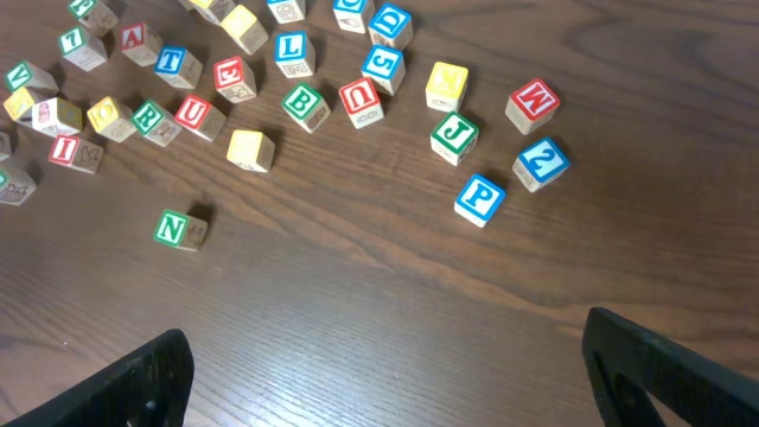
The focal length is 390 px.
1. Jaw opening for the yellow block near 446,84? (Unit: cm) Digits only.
3.0
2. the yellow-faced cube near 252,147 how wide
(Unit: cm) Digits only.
4.0
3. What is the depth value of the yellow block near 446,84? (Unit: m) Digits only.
0.334
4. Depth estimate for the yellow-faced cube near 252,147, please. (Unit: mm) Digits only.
353
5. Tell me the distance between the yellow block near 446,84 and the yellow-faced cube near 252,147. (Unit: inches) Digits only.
7.2
